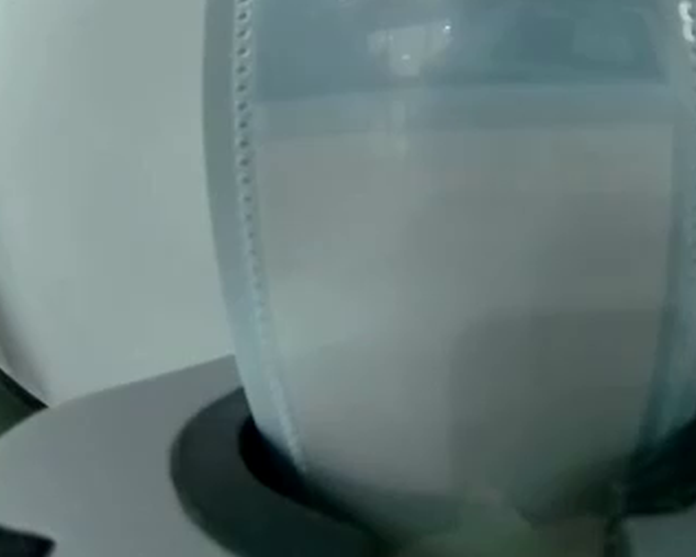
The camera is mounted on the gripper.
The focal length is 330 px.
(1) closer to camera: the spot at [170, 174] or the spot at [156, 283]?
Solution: the spot at [170, 174]
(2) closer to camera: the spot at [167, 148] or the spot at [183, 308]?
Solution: the spot at [167, 148]
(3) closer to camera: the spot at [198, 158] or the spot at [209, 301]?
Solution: the spot at [198, 158]
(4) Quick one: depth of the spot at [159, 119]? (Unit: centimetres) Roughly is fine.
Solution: 41 centimeters
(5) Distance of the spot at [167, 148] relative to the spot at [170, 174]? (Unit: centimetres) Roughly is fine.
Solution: 3 centimeters
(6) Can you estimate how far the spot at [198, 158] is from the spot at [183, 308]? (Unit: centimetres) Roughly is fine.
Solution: 22 centimeters
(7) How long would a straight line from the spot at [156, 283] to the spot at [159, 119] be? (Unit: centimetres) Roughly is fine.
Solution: 24 centimeters
